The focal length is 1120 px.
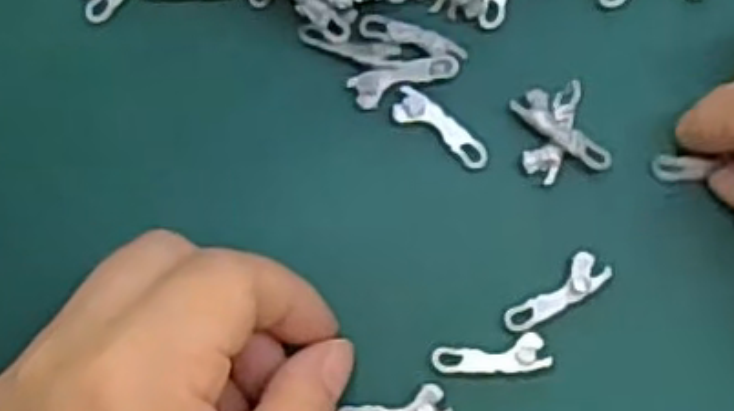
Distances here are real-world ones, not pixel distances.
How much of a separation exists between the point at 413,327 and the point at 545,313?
3.3 centimetres

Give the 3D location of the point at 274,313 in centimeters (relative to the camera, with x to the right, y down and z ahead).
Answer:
(-2.2, 2.6, 26.3)

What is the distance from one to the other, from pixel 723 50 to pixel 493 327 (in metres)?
0.093

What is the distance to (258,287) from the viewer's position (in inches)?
10.12

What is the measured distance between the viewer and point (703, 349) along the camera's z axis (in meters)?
0.288

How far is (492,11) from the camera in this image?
11.84 inches

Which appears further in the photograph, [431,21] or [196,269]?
[431,21]

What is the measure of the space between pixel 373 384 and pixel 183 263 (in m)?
0.062

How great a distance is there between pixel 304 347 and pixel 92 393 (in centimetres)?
6.6

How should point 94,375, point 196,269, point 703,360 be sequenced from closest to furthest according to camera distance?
point 94,375
point 196,269
point 703,360

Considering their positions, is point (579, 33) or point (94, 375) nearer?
point (94, 375)

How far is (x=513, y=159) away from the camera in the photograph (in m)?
0.295

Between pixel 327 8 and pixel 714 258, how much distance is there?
116 millimetres

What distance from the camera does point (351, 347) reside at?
286 mm

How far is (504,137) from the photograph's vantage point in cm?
29.5

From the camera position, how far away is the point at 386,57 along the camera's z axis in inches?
11.65

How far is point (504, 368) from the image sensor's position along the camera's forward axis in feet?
0.939

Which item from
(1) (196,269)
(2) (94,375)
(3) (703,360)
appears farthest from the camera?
(3) (703,360)

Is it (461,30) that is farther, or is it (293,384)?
(461,30)

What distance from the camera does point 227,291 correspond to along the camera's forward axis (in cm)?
24.9

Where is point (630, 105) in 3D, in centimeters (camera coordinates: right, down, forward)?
(6.7, -2.6, 29.7)

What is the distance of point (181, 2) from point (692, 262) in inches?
5.91

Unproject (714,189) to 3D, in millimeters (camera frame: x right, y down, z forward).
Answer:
(86, -4, 290)
